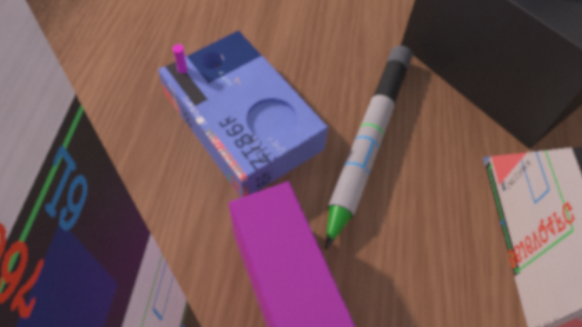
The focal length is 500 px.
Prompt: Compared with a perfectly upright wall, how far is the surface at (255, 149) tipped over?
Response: 90°

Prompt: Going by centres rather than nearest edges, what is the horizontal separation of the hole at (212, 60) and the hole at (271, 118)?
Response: 0.051 meters

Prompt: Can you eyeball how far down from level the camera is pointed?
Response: 61°

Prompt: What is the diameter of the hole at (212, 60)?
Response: 0.013 meters

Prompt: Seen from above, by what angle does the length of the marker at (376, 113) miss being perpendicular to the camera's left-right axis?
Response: 19°

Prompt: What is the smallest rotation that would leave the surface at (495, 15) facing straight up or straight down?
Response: 90°

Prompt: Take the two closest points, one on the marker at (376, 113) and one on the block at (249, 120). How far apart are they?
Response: 0.014 meters

